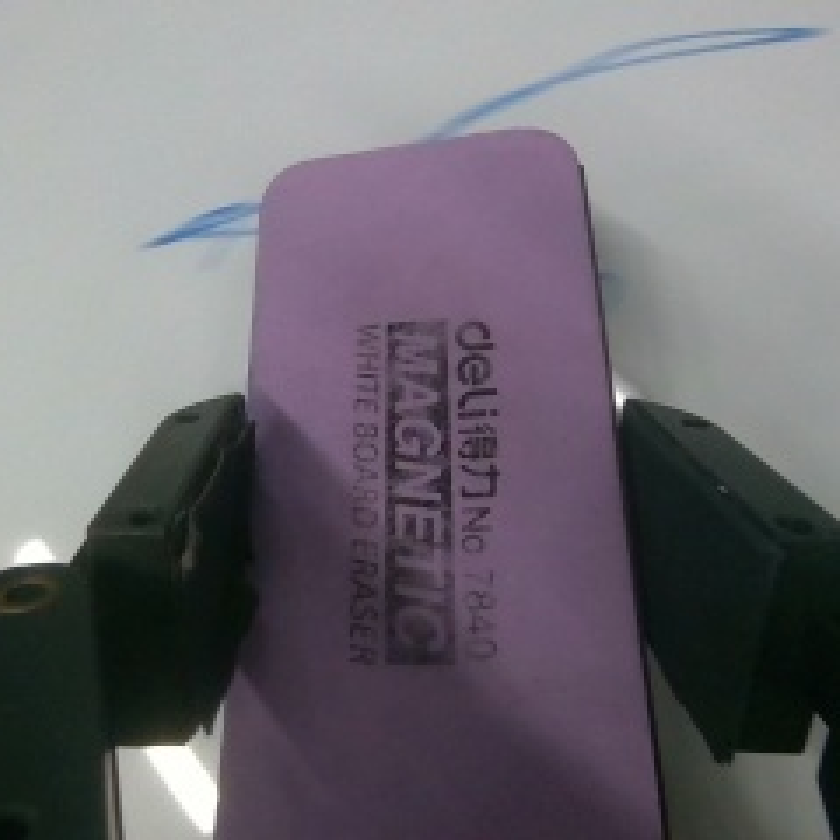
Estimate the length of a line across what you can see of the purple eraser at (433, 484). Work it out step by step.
Real size ≈ 4.1 cm
Edges: (257, 484), (617, 484)
Size in pixels = 617 - 257 = 360 px
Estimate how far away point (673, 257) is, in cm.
13.4
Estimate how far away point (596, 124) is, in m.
0.148
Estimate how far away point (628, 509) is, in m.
0.081
